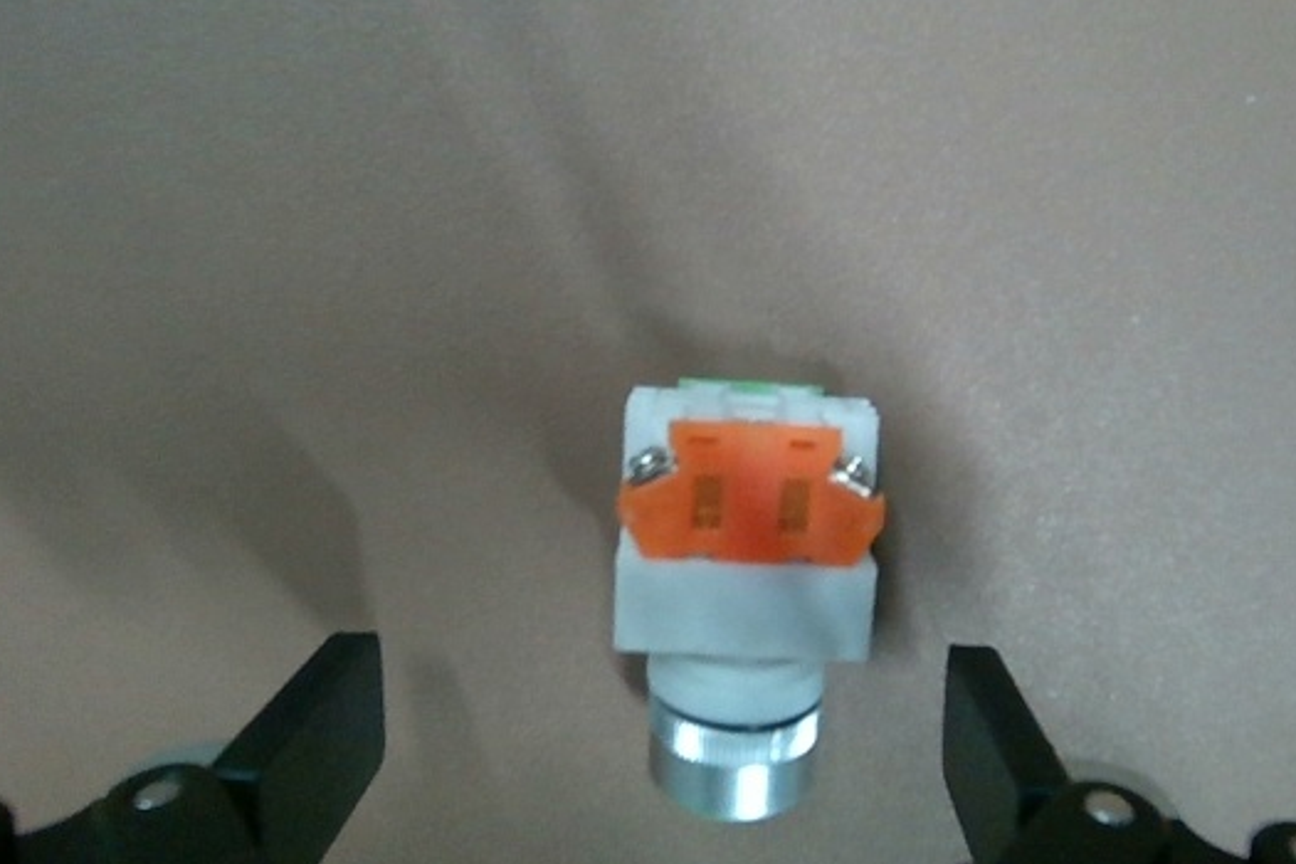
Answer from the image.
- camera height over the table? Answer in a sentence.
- The camera is at 15.5 centimetres.
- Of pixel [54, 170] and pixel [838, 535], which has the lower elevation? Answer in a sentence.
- It's pixel [54, 170].
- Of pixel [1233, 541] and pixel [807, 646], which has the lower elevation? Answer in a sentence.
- It's pixel [1233, 541].
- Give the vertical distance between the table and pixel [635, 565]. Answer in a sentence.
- It's 3.0 centimetres up.
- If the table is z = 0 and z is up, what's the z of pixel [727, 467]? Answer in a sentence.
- It's 2.9 centimetres up.
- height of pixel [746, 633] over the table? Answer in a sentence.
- Its height is 3.0 centimetres.
